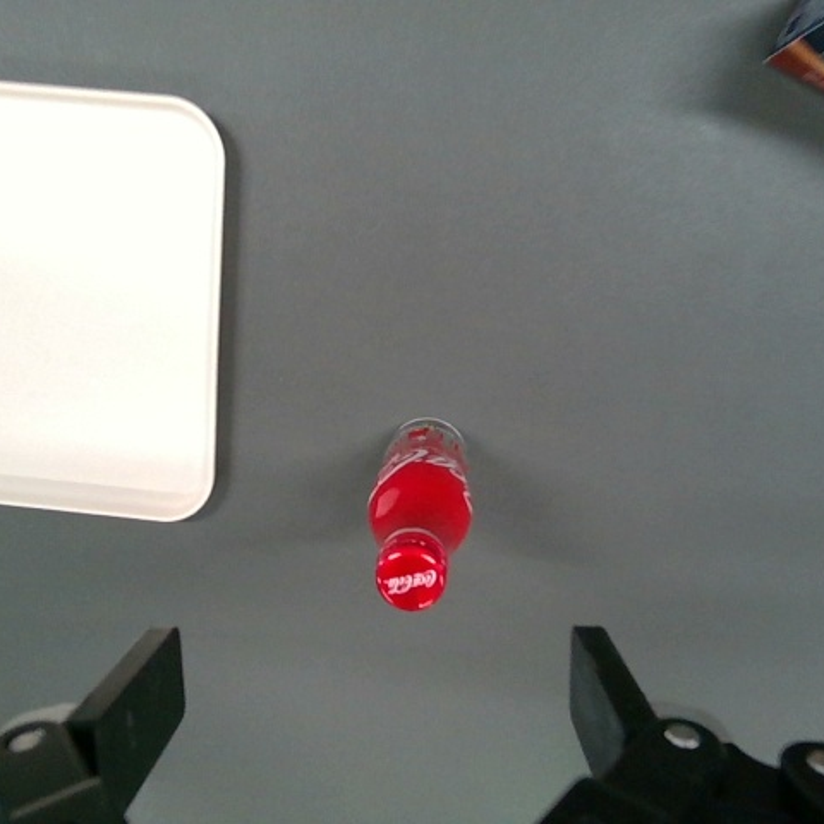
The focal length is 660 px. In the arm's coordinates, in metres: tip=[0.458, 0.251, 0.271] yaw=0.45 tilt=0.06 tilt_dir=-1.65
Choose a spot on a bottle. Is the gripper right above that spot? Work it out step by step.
Bottle: pixel (421, 505)
Going straight down, the gripper lands at: (407, 441)
Gap right in the picture ≈ 0.008 m
Gap up in the picture ≈ -0.016 m
Picture right, in the arm's axes = (cos(yaw), sin(yaw)) = (cos(0.45), sin(0.45)) = (0.900, 0.435)
Picture up, in the arm's axes = (-sin(yaw), cos(yaw)) = (-0.435, 0.900)
Move = gap right × picture right + gap up × picture up = 0.008 × (0.900, 0.435) + (-0.016) × (-0.435, 0.900) = (0.014, -0.011) m
Goal = tip + move = (0.458, 0.251) + (0.014, -0.011) = (0.472, 0.240) m
Distance to move = √(0.014² + (-0.011)²) = 0.018 m
Lined up (within 0.02 m)? 0.018 < 0.02, so yes
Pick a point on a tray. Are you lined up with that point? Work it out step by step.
Tray: pixel (38, 222)
Going straight down, the gripper lands at: (407, 441)
Gap right in the picture ≈ -0.236 m
Gap up in the picture ≈ 0.128 m
Picture right, in the arm's axes = (cos(yaw), sin(yaw)) = (cos(0.45), sin(0.45)) = (0.900, 0.435)
Picture up, in the arm's axes = (-sin(yaw), cos(yaw)) = (-0.435, 0.900)
Move = gap right × picture right + gap up × picture up = -0.236 × (0.900, 0.435) + 0.128 × (-0.435, 0.900) = (-0.268, 0.013) m
Goal = tip + move = (0.458, 0.251) + (-0.268, 0.013) = (0.190, 0.264) m
Distance to move = √((-0.268)² + 0.013²) = 0.268 m
Lined up (within 0.02 m)? 0.268 ≥ 0.02, so no
